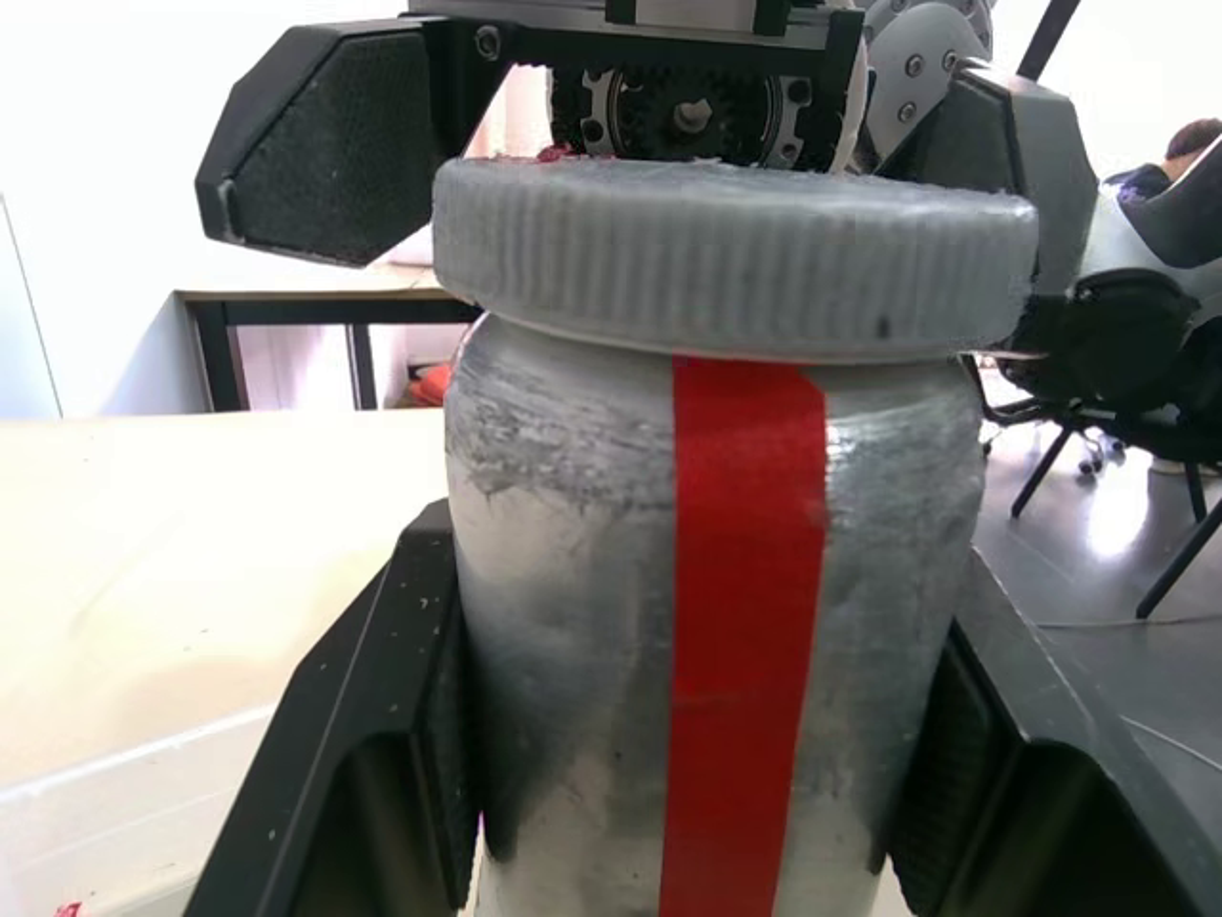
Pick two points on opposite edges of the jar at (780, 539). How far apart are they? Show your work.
Real size ≈ 4.3 cm
Opposite edges: (455, 539), (969, 539)
Size in the image = 969 − 455 = 514 px
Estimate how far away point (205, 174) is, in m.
0.07
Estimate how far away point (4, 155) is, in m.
0.81
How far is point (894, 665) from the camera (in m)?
0.06
